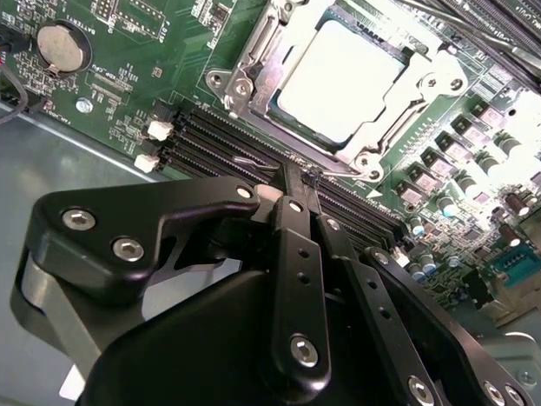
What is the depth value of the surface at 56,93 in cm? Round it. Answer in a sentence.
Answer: The photo places the surface at 56,93 at a depth of 17 cm.
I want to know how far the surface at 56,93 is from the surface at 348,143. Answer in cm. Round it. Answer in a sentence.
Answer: The estimated distance from the surface at 348,143 to the surface at 56,93 is 15 cm.
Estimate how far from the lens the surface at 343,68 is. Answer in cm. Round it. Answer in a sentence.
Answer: The depth of the surface at 343,68 is 15 cm.
